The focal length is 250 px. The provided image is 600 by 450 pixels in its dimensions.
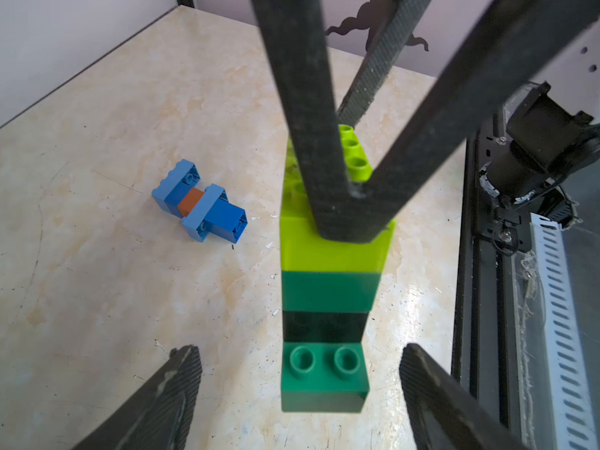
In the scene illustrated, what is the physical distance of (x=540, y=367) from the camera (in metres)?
0.27

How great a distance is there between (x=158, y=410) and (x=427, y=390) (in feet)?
0.26

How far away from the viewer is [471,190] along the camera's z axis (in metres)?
0.39

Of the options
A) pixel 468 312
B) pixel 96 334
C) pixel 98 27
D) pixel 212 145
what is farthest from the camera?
pixel 98 27

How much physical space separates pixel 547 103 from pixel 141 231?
497 mm

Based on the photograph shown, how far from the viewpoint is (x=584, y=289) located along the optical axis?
320mm

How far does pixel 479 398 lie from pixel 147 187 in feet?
1.50

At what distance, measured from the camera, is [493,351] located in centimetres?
28.2

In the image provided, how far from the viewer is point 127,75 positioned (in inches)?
18.45

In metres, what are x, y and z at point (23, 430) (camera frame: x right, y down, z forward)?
(-0.241, 0.167, 0.223)

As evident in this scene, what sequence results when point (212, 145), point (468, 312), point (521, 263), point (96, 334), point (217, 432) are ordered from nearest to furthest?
point (217, 432) → point (96, 334) → point (468, 312) → point (521, 263) → point (212, 145)

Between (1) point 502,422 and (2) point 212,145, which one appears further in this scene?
(2) point 212,145

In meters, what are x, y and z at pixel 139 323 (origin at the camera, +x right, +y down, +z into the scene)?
(-0.171, 0.097, 0.270)

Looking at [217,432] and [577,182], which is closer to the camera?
[217,432]

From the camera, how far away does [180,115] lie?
1.403ft

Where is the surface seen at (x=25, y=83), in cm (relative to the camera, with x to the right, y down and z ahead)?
(-46.4, -22.3, 41.3)

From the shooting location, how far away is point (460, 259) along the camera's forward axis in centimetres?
33.6

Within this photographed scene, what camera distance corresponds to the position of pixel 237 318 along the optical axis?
0.28 metres

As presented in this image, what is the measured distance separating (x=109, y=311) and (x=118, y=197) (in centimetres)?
14.7

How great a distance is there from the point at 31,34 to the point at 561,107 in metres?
0.76

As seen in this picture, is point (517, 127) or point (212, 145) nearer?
point (517, 127)

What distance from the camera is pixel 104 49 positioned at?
510mm
